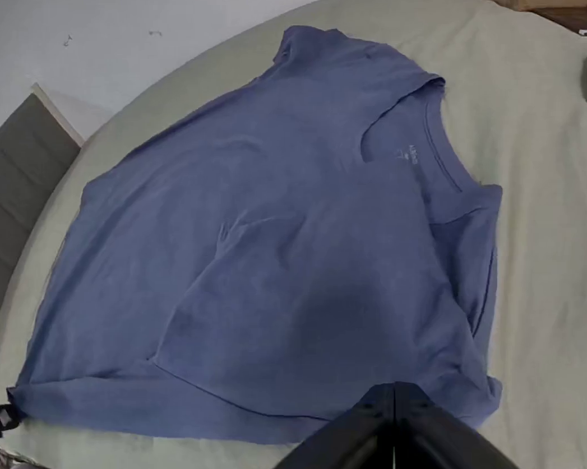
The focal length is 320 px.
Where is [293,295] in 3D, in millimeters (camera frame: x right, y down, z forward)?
(-1, 41, 220)

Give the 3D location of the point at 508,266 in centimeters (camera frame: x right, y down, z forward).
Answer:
(12.4, 1.8, 15.5)

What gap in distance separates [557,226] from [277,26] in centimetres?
86.9

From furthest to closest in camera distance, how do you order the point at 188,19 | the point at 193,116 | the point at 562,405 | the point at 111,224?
the point at 188,19 → the point at 193,116 → the point at 111,224 → the point at 562,405

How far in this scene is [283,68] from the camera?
17.58 inches

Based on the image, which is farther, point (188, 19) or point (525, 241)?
point (188, 19)

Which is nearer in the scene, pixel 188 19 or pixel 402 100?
pixel 402 100

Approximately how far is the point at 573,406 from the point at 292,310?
7.12 inches

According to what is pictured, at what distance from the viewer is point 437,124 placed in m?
0.25

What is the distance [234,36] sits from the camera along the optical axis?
956 mm

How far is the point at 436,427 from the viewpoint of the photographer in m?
0.07

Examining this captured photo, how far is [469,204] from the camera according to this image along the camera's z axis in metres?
0.19

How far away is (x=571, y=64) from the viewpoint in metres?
0.23

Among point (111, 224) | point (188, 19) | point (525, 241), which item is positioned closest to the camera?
point (525, 241)

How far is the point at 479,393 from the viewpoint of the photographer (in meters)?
0.12

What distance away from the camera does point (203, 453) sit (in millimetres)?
183

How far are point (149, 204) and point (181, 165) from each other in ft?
0.22

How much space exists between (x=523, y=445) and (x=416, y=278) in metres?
0.11

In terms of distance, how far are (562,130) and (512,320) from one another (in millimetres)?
184

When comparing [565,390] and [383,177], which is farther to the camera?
[383,177]

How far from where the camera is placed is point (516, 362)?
12.5 centimetres

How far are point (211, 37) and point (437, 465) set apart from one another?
1223 millimetres

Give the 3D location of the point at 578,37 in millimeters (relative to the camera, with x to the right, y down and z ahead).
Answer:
(360, -293, 259)
